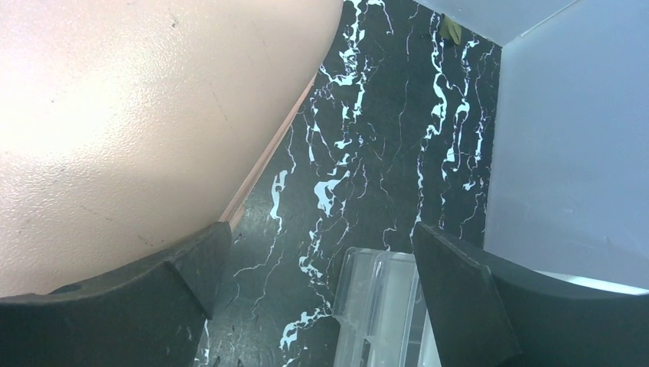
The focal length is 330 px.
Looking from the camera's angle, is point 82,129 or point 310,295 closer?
point 82,129

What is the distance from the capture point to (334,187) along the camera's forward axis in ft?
1.223

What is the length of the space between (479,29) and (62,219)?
0.543 metres

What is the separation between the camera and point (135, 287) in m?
0.079

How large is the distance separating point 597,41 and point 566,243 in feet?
0.766

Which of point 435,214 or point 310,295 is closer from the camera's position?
point 310,295

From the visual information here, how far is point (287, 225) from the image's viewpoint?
1.140ft

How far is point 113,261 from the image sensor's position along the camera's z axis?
0.101m

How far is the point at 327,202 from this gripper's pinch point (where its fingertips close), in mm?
219

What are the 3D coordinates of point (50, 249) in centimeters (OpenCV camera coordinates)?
(-7.9, 1.8, 9.4)

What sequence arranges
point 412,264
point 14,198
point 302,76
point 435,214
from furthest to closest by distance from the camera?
point 435,214
point 412,264
point 302,76
point 14,198

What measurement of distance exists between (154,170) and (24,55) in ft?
0.151

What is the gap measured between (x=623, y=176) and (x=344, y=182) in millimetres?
272

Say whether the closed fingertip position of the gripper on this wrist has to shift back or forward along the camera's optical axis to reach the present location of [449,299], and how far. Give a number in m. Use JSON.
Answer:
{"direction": "back", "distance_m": 0.042}

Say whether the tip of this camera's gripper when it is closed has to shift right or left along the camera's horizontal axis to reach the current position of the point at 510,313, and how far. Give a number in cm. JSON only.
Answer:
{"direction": "right", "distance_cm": 4.3}

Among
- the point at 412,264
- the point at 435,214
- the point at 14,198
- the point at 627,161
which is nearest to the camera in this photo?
the point at 14,198

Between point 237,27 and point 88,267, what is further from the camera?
point 237,27

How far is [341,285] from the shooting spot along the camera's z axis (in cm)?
34.8

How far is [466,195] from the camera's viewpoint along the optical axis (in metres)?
0.442

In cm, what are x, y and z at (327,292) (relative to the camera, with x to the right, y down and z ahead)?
(0.3, 11.4, 35.7)

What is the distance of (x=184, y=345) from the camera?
0.102 meters

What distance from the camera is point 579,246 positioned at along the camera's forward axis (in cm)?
33.1

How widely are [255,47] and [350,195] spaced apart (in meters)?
0.268

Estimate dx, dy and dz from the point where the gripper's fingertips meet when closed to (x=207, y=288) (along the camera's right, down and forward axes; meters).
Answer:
(-0.041, 0.018, -0.028)

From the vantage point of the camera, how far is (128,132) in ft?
0.328

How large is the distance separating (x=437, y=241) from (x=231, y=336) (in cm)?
26.7

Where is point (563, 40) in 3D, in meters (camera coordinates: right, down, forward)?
(0.301, -0.185, 0.413)
